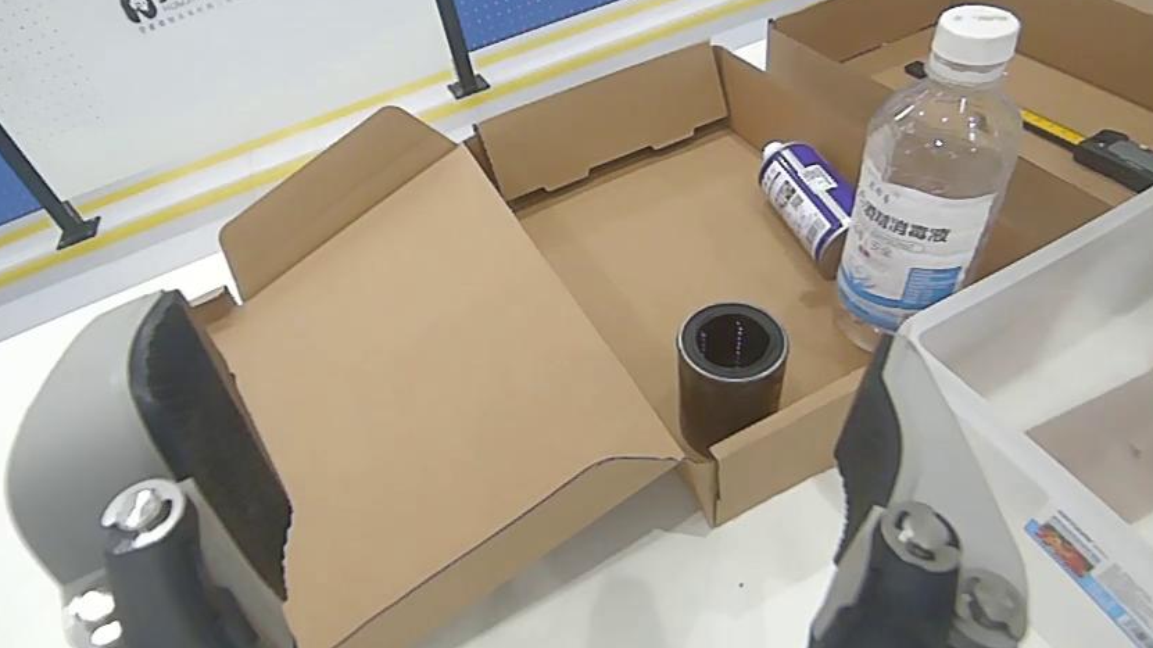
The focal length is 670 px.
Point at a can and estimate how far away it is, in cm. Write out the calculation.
Pixel: (804, 189)
Endpoints: (784, 222), (842, 177)
Apparent size = √((842 - 784)² + (222 - 177)²) = 73 px
Real size ≈ 4.4 cm
Depth = focal length × real size / apparent size = 670 × 4.4 / 73 = 40.4 cm
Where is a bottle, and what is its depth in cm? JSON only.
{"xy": [930, 189], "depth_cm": 29.0}
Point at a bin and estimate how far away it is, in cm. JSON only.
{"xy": [1049, 496], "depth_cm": 23.0}
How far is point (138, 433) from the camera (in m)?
0.087
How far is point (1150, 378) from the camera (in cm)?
33.2
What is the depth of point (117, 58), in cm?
206.3
